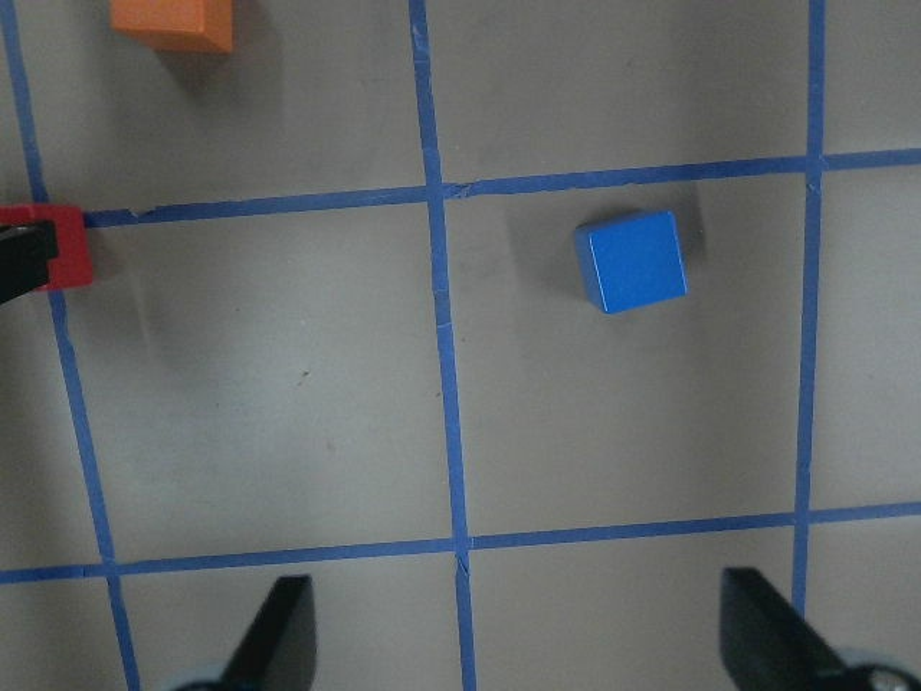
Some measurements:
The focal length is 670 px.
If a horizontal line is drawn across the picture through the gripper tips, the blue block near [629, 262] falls above it.
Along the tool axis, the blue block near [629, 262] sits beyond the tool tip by 0.227 m.
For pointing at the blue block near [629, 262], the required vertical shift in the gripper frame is up.
